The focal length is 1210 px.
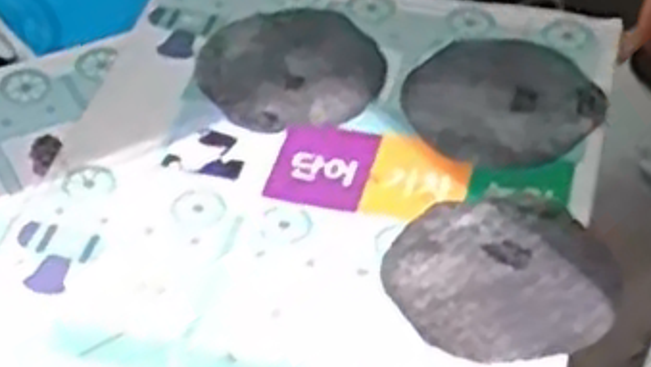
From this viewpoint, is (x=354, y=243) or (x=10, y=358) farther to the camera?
(x=354, y=243)

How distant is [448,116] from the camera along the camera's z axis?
37.27 inches

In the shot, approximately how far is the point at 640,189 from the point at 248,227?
1.388 ft

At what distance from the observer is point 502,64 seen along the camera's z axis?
993 mm

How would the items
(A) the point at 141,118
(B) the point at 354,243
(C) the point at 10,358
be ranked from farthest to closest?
(A) the point at 141,118
(B) the point at 354,243
(C) the point at 10,358

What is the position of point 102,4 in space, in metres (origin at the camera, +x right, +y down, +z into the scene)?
(-0.270, -0.217, 1.470)

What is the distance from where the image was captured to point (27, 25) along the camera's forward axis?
4.543ft

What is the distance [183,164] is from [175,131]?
0.124 feet

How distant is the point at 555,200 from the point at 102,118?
34.8cm

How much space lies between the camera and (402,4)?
1057 mm

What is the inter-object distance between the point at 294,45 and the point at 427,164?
182 millimetres

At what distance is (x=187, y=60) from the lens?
0.998 m

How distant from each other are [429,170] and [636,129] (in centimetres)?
37.4

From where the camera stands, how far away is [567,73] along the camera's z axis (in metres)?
0.980

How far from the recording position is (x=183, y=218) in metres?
0.868

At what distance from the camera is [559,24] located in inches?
39.88

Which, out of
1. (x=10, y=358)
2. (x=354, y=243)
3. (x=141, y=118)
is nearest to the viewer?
(x=10, y=358)

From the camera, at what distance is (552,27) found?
1011 millimetres

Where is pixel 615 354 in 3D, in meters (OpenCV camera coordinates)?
(0.231, 0.136, 0.970)

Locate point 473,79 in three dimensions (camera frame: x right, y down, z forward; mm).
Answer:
(118, -83, 978)

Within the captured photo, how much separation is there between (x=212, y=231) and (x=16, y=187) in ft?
0.496

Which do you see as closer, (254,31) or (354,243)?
(354,243)
